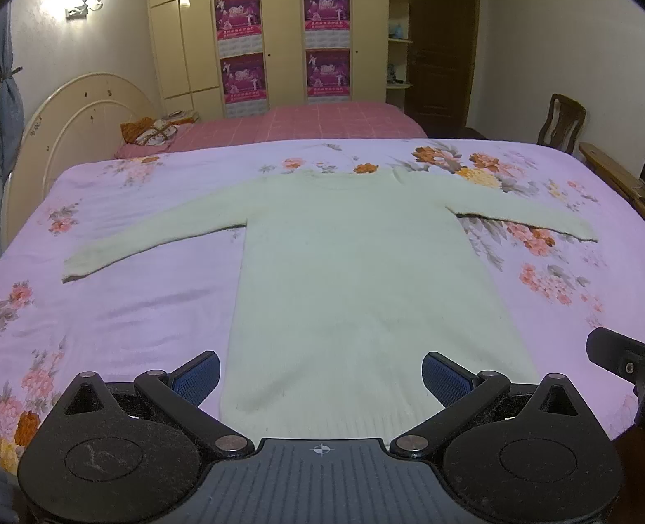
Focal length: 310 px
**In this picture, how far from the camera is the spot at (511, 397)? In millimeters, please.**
79

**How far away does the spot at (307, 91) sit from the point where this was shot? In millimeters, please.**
2529

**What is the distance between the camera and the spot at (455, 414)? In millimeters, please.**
69

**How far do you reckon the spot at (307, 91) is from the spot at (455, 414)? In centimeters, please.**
294.5

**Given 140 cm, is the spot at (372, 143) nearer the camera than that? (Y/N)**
Y

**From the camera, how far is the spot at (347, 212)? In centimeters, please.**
54.9

